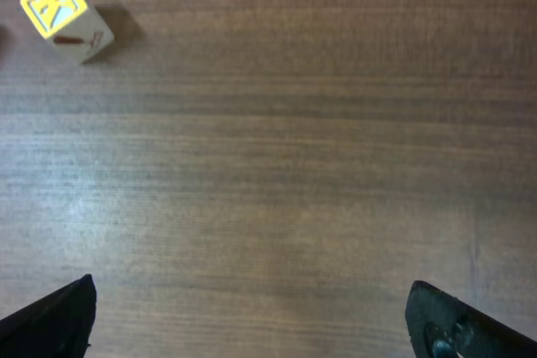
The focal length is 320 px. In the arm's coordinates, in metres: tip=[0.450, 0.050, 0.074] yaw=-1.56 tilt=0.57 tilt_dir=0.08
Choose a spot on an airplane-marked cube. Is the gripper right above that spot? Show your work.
Airplane-marked cube: at (70, 24)
Going straight down, the gripper lands at: (258, 262)
Gap right in the image ≈ -0.103 m
Gap up in the image ≈ 0.128 m
Image right, in the arm's axes = (cos(yaw), sin(yaw)) = (cos(-1.56), sin(-1.56)) = (0.011, -1.000)
Image up, in the arm's axes = (-sin(yaw), cos(yaw)) = (1.000, 0.011)
Move = gap right * image right + gap up * image up = -0.103 * (0.011, -1.000) + 0.128 * (1.000, 0.011) = (0.127, 0.104) m
New position = tip + move = (0.450, 0.050) + (0.127, 0.104) = (0.577, 0.154) m
Length of the move = sqrt(0.127^2 + 0.104^2) = 0.164 m
Lined up (within 0.02 m)? 0.164 >= 0.02, so no
